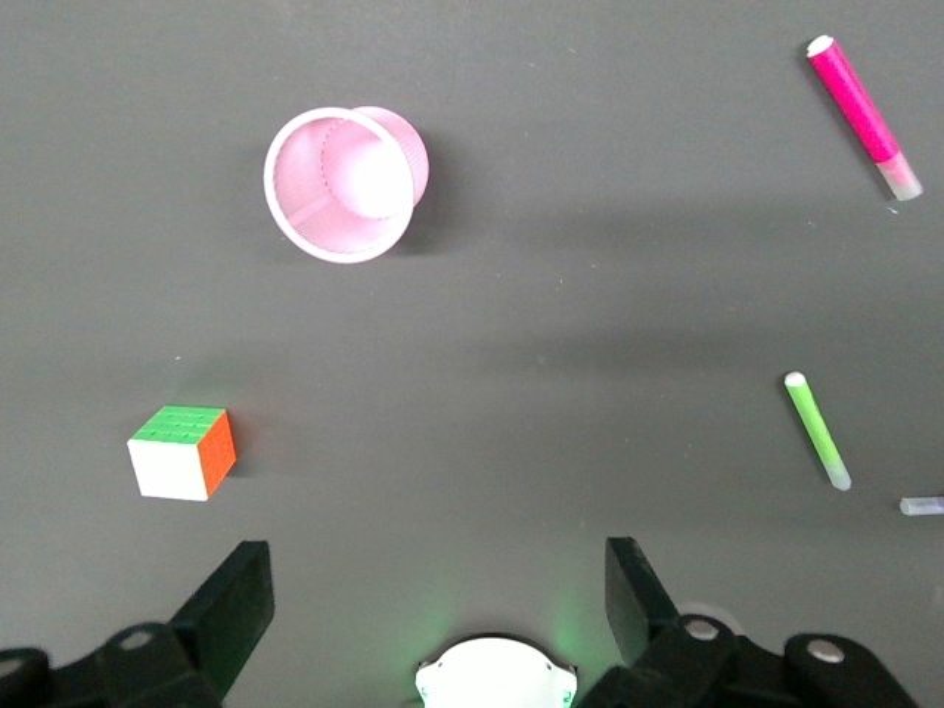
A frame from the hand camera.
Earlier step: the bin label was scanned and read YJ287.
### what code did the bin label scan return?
YJ287

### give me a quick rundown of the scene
A plain grey surface holds a pink mesh-textured cup lying tipped toward the camera and a cube with green, white and orange faces on the left. On the right are a pink marker, a green marker and a pale stick-like object cut off by the edge. Black gripper parts and a white rounded piece show along the bottom.

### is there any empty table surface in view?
Yes, plenty of it.

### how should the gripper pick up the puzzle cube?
Close the jaws on two opposite faces with light, even pressure so the layers don't twist.

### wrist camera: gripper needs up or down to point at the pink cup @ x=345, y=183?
up

